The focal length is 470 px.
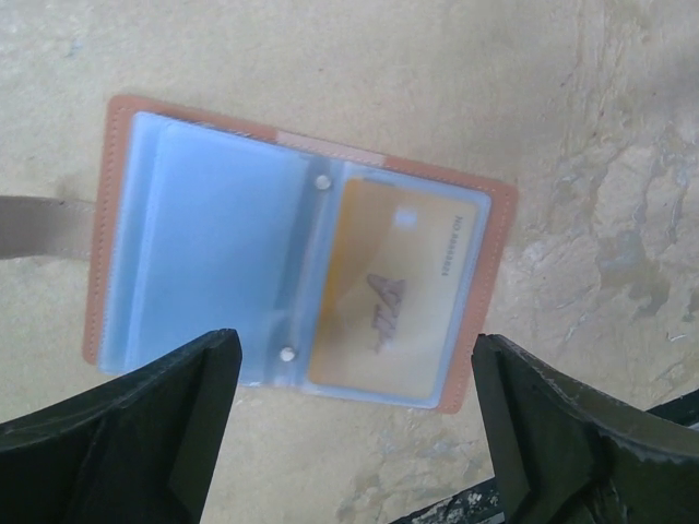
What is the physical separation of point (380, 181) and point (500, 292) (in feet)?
0.250

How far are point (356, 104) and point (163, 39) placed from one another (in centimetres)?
7.3

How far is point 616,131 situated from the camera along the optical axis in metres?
0.198

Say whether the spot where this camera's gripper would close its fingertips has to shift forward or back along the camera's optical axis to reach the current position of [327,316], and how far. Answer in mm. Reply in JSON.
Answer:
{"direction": "forward", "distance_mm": 48}

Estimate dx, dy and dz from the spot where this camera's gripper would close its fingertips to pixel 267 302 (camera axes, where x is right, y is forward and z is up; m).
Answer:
(-0.034, 0.040, 0.009)

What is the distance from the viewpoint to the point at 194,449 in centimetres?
11.5

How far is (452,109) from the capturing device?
189 millimetres

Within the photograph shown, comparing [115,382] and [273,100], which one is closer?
[115,382]

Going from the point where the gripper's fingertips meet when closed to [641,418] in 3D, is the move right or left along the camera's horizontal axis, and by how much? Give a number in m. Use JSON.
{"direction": "right", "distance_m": 0.048}

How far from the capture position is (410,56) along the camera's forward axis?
183mm

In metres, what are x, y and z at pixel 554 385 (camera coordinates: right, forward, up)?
(0.042, 0.094, -0.025)

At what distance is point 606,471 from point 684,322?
206 millimetres

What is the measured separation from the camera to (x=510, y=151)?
0.641 feet

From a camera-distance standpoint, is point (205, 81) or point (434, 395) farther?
point (434, 395)

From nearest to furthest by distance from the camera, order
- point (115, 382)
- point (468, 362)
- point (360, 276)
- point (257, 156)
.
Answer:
point (115, 382) < point (257, 156) < point (360, 276) < point (468, 362)

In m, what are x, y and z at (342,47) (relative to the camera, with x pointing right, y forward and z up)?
(-0.003, 0.180, 0.082)

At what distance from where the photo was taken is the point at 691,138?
20.2cm

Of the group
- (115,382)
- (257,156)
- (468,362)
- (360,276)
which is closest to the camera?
(115,382)

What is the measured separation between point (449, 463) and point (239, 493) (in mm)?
99

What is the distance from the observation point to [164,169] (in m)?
0.170

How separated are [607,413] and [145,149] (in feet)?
0.520

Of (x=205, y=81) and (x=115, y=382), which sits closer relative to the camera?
(x=115, y=382)

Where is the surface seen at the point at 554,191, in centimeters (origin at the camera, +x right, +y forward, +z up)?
(9.0, 20.1, 3.1)

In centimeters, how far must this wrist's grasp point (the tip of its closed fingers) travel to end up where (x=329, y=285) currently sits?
4.8

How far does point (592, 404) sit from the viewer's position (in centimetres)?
8.5

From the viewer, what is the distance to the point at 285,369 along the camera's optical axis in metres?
0.199

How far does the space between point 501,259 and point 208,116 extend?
13.5 cm
